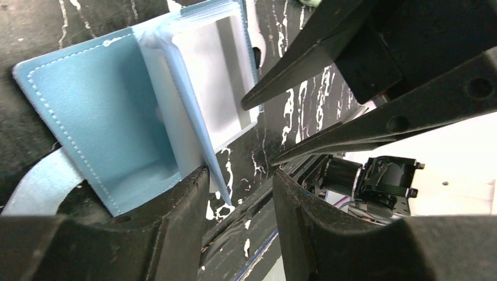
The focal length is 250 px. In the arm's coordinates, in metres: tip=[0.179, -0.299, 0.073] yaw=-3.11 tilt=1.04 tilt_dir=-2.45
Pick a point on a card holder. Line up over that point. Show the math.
Card holder: pixel (137, 126)
Going straight down, the gripper lands at: (178, 152)
Gap right in the image ≈ -0.029 m
Gap up in the image ≈ 0.026 m
Image right, in the arm's axes = (cos(yaw), sin(yaw)) = (cos(-3.11), sin(-3.11)) = (-1.000, -0.032)
Image up, in the arm's axes = (-sin(yaw), cos(yaw)) = (0.032, -1.000)
Move = gap right · image right + gap up · image up = -0.029 · (-1.000, -0.032) + 0.026 · (0.032, -1.000) = (0.030, -0.025) m
New position = tip + move = (0.179, -0.299) + (0.030, -0.025) = (0.209, -0.324) m
Length of the move = √(0.030² + (-0.025)²) = 0.039 m
Lined up to begin with (within 0.02 m)? 0.039 ≥ 0.02, so no
